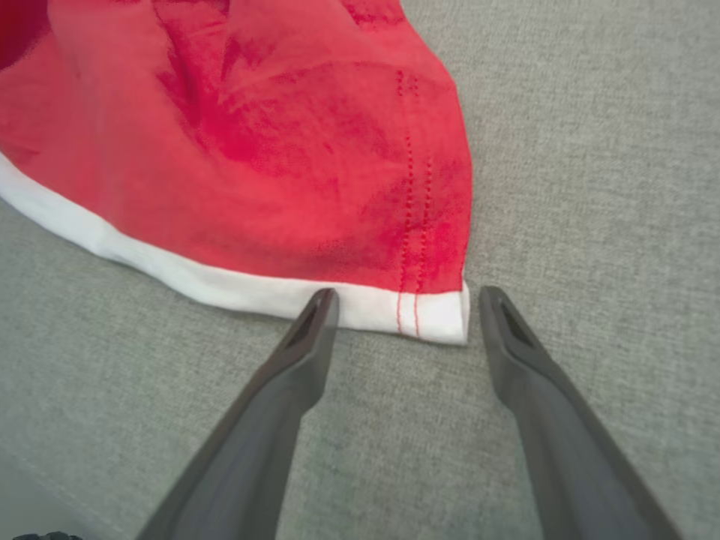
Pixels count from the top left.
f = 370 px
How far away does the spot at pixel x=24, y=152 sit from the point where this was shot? Close to 7.0 in.
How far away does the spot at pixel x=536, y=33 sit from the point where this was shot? Close to 5.4 in.
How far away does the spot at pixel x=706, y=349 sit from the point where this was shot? Close to 3.2 in.
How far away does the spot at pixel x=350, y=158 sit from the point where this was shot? Close to 4.2 in.
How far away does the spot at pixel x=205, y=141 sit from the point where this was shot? Close to 5.0 in.
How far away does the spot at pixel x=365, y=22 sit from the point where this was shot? Close to 5.4 in.
